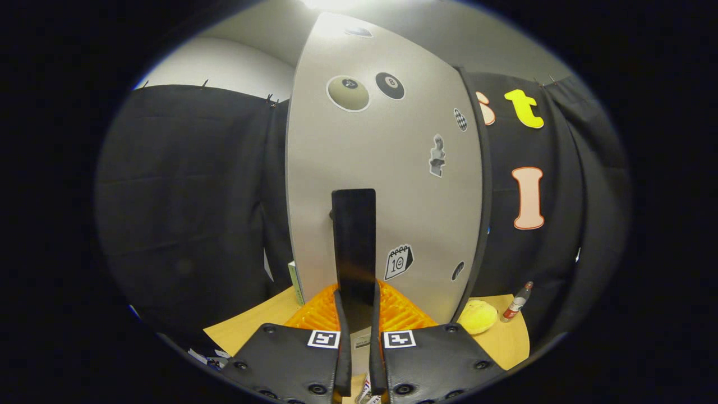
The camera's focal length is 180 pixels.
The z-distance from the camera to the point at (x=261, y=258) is 106.4 cm.
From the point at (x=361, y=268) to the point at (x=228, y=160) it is 118.3 cm.
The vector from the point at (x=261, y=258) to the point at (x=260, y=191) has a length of 52.2 cm.
